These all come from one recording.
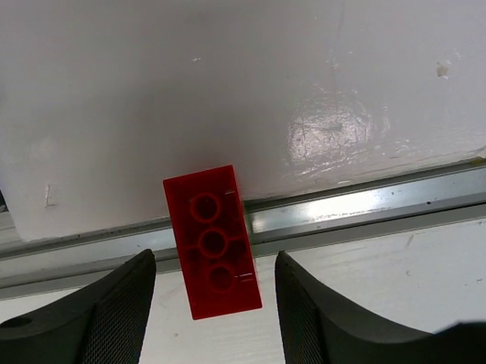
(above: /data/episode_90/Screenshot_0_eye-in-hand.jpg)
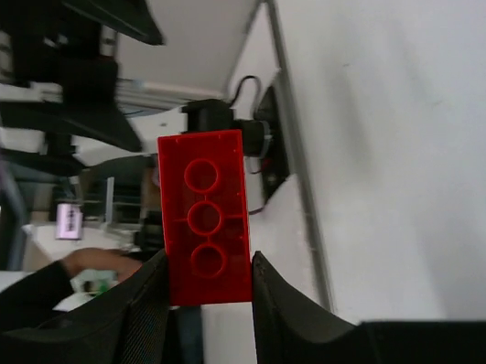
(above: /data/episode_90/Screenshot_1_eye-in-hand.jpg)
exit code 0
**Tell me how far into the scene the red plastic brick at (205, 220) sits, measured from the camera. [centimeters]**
13.0 cm

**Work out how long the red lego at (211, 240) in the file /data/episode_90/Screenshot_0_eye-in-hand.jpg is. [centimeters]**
6.4 cm

